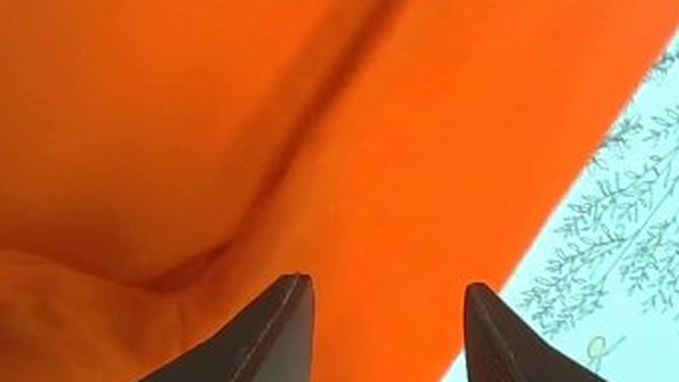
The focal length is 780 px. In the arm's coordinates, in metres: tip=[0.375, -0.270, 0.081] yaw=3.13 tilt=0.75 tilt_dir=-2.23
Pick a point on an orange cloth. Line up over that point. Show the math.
Orange cloth: pixel (168, 14)
Where the gripper would land: (272, 213)
Gap right in the image ~ -0.022 m
Gap up in the image ~ 0.050 m
Image right, in the arm's axes = (cos(yaw), sin(yaw)) = (cos(3.13), sin(3.13)) = (-1.000, 0.012)
Image up, in the arm's axes = (-sin(yaw), cos(yaw)) = (-0.012, -1.000)
Move = gap right * image right + gap up * image up = -0.022 * (-1.000, 0.012) + 0.050 * (-0.012, -1.000) = (0.021, -0.050) m
New position = tip + move = (0.375, -0.270) + (0.021, -0.050) = (0.396, -0.320) m
Distance to move = sqrt(0.021**2 + (-0.050)**2) = 0.054 m
Lined up before moving (within 0.02 m)? 0.054 >= 0.02, so no
